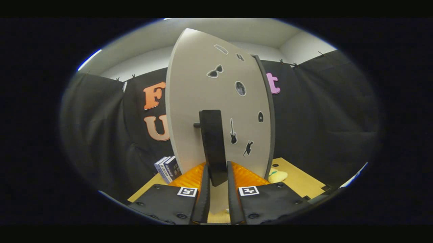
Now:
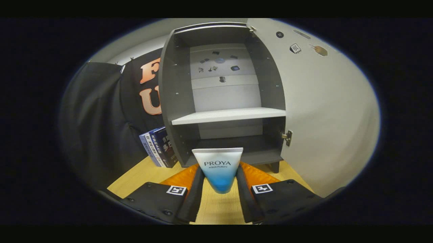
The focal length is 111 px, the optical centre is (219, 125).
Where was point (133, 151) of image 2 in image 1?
[140, 169]
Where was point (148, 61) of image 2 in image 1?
[150, 84]
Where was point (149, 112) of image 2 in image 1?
[154, 138]
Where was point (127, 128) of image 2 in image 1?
[133, 148]
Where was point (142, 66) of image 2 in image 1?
[144, 89]
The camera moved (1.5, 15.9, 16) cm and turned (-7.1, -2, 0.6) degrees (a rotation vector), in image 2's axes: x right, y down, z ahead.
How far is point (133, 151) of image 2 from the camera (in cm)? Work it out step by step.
In image 1: (140, 169)
Lens distortion: too large to triangulate
Depth ≈ 86.3 cm
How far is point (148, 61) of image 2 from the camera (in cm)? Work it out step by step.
In image 1: (150, 84)
Lens distortion: too large to triangulate
Depth ≈ 80.8 cm
